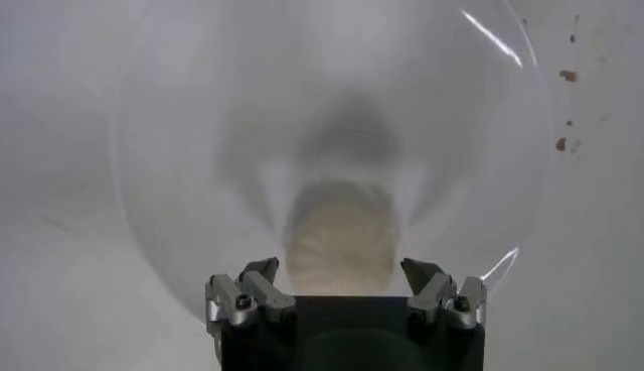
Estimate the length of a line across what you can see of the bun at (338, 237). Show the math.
True size ≈ 8.6 cm
Opposite edges: (287, 237), (397, 239)
Size in pixels = √((397 − 287)² + (239 − 237)²) = 110 px
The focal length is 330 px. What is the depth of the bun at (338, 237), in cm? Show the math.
Depth = focal length × true size / size in pixels = 330 × 8.6 / 110 = 25.8 cm
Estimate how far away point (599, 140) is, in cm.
27.8
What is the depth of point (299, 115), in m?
0.253
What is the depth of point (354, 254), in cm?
25.9
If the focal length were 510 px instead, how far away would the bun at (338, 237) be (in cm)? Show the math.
Depth = focal length × true size / size in pixels = 510 × 8.6 / 110 = 39.9 cm
